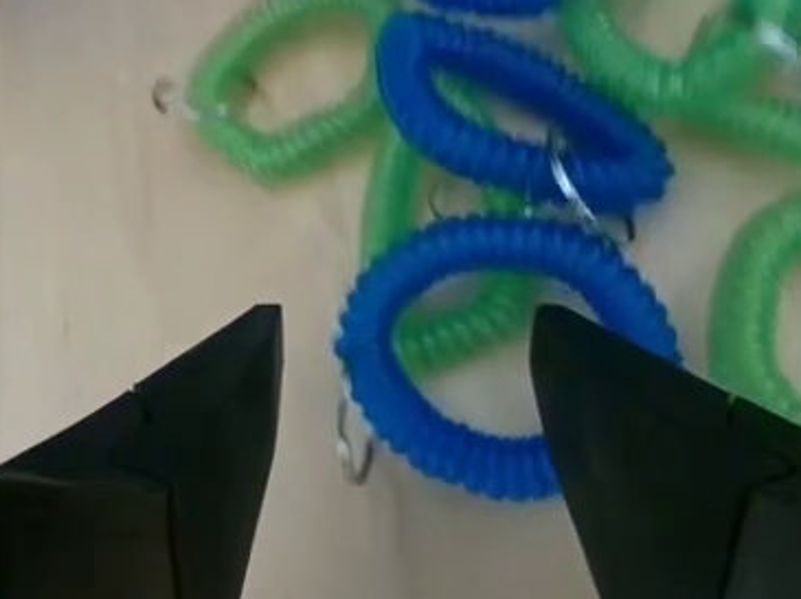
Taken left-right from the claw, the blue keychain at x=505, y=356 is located 1.9 cm right.
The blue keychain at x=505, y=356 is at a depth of 13.2 cm.
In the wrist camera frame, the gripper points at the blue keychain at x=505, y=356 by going down.
